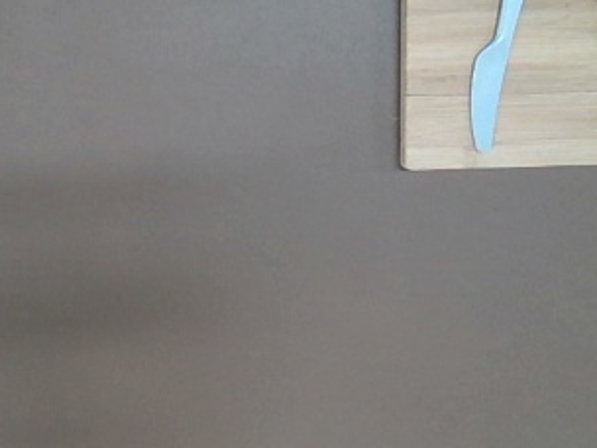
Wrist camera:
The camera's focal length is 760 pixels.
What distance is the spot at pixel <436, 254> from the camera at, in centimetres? The camera is 61.1 centimetres from the spot at pixel <436, 254>.
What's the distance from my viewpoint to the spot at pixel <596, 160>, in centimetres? That's 59.9 centimetres.
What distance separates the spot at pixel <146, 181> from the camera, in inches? It's about 22.7 inches away.
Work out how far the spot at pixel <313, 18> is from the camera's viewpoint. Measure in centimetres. 56.7 centimetres from the camera.
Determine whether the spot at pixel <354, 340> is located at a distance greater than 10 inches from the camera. Yes
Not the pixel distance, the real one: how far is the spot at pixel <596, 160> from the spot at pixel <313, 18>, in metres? Roughly 0.236 metres.
